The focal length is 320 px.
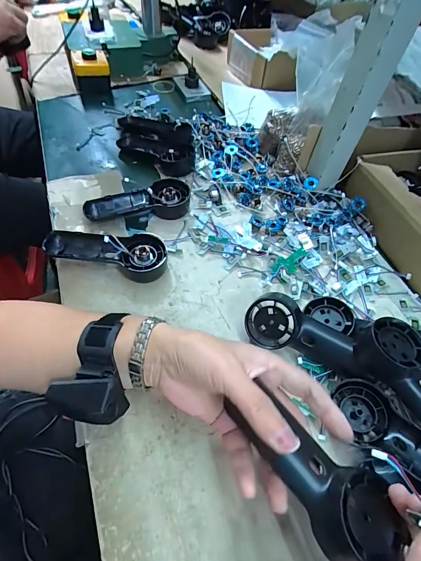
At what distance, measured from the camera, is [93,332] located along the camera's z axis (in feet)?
0.93

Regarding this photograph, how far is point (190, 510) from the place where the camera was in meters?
0.28

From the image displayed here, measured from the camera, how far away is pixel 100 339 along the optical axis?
0.910 feet

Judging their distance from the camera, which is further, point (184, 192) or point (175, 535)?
point (184, 192)

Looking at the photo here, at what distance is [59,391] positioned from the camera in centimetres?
26.9

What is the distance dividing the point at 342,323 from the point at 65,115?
646 mm

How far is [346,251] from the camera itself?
1.503ft

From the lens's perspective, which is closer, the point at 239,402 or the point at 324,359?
the point at 239,402

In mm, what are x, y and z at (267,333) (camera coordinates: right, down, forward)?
(64, 59, 355)

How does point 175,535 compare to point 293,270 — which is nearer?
point 175,535

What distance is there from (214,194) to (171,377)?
1.028ft

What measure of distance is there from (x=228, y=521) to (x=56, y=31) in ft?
3.79

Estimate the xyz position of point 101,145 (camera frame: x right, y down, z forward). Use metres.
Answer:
(-0.198, -0.246, 0.580)

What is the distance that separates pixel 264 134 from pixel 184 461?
0.52 metres

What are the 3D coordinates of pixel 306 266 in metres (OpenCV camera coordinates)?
(0.132, -0.019, 0.442)

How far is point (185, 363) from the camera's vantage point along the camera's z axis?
0.25 metres

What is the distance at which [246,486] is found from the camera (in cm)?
22.0

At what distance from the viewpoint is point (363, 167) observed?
48.9 centimetres

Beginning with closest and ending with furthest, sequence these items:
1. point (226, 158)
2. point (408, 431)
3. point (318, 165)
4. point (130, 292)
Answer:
point (408, 431) → point (130, 292) → point (318, 165) → point (226, 158)

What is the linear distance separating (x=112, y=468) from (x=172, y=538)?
0.08 metres

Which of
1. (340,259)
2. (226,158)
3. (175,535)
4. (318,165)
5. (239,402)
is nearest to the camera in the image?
(239,402)

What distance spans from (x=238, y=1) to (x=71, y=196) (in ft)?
2.56

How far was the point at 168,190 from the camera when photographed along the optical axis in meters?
0.47
